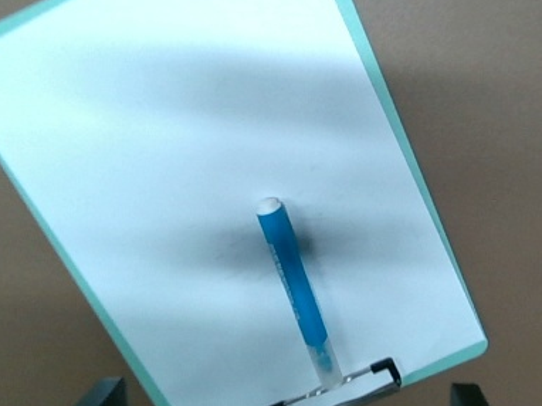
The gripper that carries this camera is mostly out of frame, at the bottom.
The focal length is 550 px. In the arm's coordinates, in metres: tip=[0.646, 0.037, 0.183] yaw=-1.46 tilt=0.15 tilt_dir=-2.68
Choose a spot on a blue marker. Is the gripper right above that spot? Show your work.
Blue marker: pixel (294, 288)
Where the gripper would land: (293, 221)
Offset right in the image ~ -0.001 m
Offset up in the image ~ -0.038 m
Image right, in the arm's axes = (cos(yaw), sin(yaw)) = (cos(-1.46), sin(-1.46)) = (0.111, -0.994)
Image up, in the arm's axes = (-sin(yaw), cos(yaw)) = (0.994, 0.111)
Move = offset right * image right + offset up * image up = -0.001 * (0.111, -0.994) + (-0.038) * (0.994, 0.111) = (-0.038, -0.003) m
New position = tip + move = (0.646, 0.037) + (-0.038, -0.003) = (0.608, 0.034) m
Length of the move = sqrt((-0.038)**2 + (-0.003)**2) = 0.038 m
Lined up (within 0.02 m)? 0.038 >= 0.02, so no
